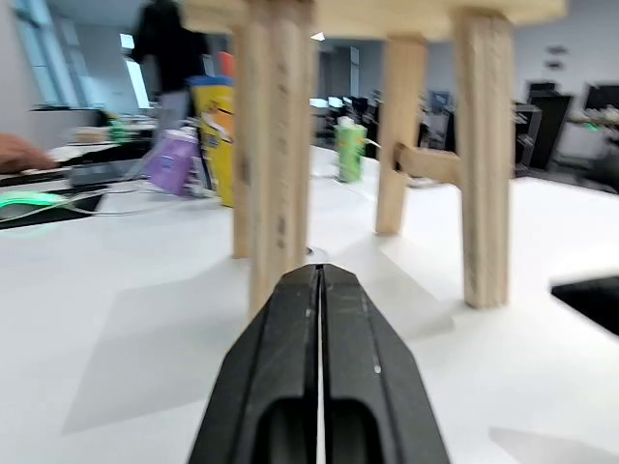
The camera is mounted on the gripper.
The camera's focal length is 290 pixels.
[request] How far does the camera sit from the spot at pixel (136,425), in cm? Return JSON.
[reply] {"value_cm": 16.3}
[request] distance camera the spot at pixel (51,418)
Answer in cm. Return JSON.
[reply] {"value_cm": 16.5}
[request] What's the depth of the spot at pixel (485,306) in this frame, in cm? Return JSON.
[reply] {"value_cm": 25.2}
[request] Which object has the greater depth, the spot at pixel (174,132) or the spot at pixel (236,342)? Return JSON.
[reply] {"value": "spot at pixel (174,132)"}
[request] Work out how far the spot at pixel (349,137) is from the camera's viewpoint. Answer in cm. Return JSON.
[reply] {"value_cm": 66.2}
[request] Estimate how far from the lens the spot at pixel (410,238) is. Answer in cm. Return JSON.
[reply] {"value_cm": 39.5}
